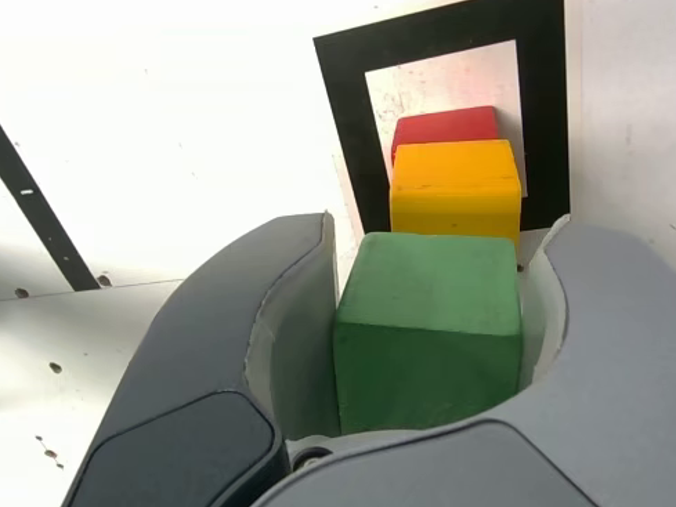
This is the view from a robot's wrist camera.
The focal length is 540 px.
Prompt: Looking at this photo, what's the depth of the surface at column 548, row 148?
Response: roughly 23.6 centimeters

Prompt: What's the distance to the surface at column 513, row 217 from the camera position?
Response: roughly 17.2 centimeters

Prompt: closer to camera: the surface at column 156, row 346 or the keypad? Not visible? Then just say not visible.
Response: not visible

